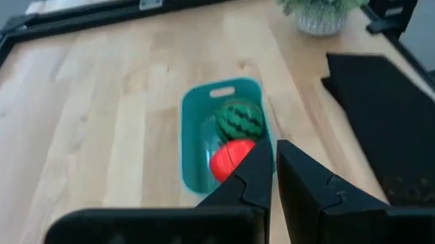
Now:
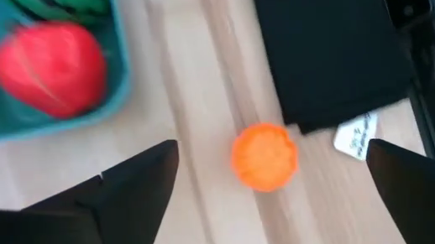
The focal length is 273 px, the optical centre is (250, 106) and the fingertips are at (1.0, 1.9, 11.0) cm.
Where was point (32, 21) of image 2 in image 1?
[227, 141]
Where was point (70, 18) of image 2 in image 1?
[246, 137]
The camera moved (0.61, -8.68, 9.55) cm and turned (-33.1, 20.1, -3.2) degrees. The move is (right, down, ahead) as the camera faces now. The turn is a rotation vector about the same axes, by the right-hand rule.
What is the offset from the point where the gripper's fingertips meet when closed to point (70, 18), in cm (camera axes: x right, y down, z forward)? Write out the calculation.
In image 1: (246, 137)
Lens distortion: small
Corrected for the turn = (246, 137) rotated by (33.1, -20.1, 3.2) degrees = (139, -41)
Shift in x = 139 - 70 = 69 px
Pixels from centre = 139 - 250 = -111 px
Depth = (focal length * move right - pixels from centre * move ahead) / shift = (273 * 0.61 - (-111) * 9.55) / 69 = (166.53 - (-1060.05)) / 69 = 1226.58 / 69 = 17.8 cm
Right of the camera ~ -11.9 cm
Down from the camera ~ -5.9 cm
From the fingertips = (right, down, depth) - fingertips = (-11.9, -5.9, 17.8) - (1.0, 1.9, 11.0) = (-12.9, -7.8, 6.8) cm
Would the fingertips close on that exact spot? no
